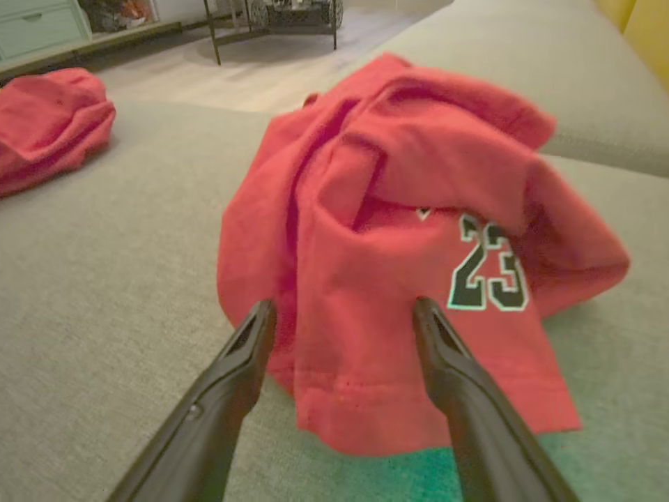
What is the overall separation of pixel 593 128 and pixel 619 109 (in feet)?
0.234

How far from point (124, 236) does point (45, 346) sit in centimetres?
7.5

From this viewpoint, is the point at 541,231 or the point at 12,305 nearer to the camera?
the point at 541,231

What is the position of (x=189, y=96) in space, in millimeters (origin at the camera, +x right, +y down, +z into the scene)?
(-631, -673, 1504)

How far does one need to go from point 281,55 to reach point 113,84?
88.7 cm

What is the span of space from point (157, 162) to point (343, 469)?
0.265 m

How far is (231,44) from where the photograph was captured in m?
2.199

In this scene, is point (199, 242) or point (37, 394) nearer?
point (37, 394)

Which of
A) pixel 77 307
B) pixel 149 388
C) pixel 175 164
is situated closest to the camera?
pixel 149 388

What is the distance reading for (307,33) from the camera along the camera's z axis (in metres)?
2.094

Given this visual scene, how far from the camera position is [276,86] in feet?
5.094

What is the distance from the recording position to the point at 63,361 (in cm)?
15.0

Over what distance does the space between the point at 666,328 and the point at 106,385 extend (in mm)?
248

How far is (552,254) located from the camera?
146mm

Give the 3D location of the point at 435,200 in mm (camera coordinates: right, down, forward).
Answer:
(37, -18, 126)

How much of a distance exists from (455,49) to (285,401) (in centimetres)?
67.8

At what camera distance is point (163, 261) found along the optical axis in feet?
0.630

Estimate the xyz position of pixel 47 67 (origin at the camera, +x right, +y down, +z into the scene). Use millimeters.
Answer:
(-1537, -986, 1805)

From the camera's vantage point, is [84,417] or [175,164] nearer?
[84,417]

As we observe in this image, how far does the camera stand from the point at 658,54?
24.61 inches

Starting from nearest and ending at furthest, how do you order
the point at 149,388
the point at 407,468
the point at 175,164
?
the point at 407,468 → the point at 149,388 → the point at 175,164

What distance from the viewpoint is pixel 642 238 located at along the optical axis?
0.668 ft

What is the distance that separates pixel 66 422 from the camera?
0.433ft
